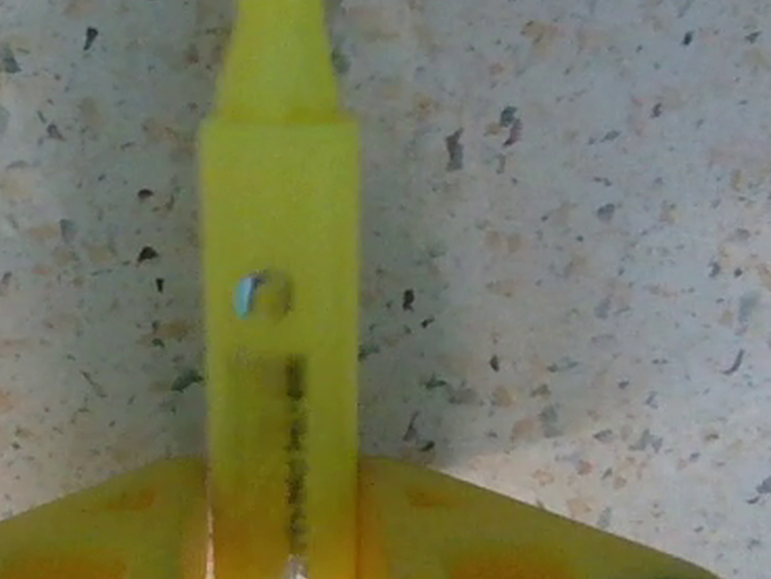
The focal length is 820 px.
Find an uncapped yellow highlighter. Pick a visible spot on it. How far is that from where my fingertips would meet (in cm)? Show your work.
Where the fingertips would meet: pixel (280, 498), depth ≈ 9.3 cm
Uncapped yellow highlighter: pixel (276, 207), depth ≈ 7.7 cm
Ahead = object depth - fingertip depth = 7.7 - 9.3 = -1.6 cm
Right of the fingertips ≈ -0.1 cm
Down from the fingertips ≈ -3.3 cm
Distance = √(ahead² + right² + down²) = √((-1.6)² + (-0.1)² + (-3.3)²) = 3.7 cm
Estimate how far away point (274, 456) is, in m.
0.082
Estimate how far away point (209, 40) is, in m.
0.086
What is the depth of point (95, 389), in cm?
9.3
